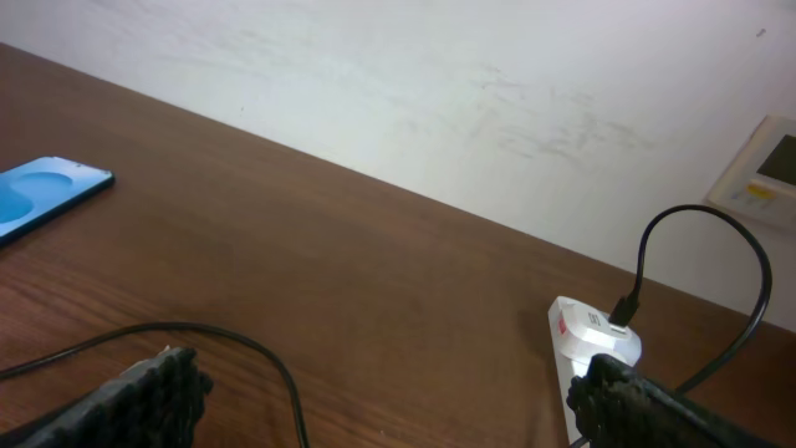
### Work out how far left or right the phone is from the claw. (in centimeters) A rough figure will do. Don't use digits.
thirty-three centimetres left

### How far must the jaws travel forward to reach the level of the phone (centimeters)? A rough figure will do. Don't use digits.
twenty-nine centimetres

